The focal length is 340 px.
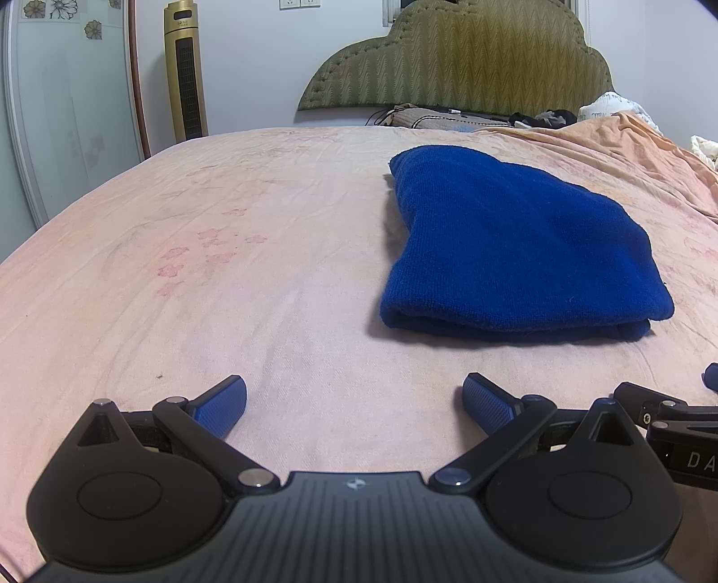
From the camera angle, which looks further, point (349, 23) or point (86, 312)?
point (349, 23)

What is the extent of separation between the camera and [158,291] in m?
0.21

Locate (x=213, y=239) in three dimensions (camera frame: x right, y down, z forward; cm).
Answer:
(-12.1, -5.0, 26.5)

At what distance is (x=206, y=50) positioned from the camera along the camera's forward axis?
1.05 meters

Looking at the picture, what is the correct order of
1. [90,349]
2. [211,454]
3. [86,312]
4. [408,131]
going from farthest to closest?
[408,131] → [86,312] → [90,349] → [211,454]

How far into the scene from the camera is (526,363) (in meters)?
0.16

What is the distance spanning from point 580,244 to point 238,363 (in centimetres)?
23.1

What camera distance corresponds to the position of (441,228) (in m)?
0.19

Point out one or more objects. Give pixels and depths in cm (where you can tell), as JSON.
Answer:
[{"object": "gold tower fan", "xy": [184, 72], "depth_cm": 90.5}, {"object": "olive quilted headboard", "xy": [458, 58], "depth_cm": 120.9}, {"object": "folded garment", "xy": [516, 242], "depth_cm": 19.5}, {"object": "flowered glass door", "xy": [59, 90]}, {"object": "pink floral sheet", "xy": [225, 269], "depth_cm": 22.7}]

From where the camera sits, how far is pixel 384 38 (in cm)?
113.3

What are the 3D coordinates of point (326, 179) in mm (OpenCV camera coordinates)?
(-35, -138, 376)

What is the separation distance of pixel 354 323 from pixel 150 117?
1.61 m

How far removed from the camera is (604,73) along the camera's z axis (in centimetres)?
125.0

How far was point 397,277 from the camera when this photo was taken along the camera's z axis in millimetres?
168

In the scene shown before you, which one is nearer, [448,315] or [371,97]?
[448,315]

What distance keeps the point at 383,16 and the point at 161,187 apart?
1.35m

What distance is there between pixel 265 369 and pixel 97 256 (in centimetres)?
23.1

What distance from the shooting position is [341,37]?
1.14 metres
